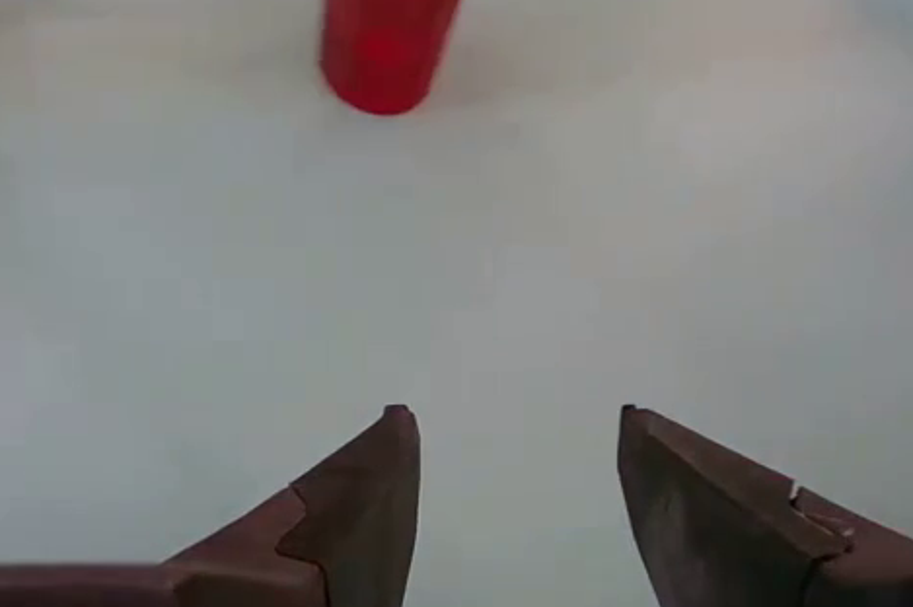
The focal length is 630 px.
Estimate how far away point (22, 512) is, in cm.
21.8
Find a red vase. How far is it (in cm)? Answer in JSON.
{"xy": [390, 6], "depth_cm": 24.6}
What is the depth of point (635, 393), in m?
0.30
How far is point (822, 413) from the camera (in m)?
0.33
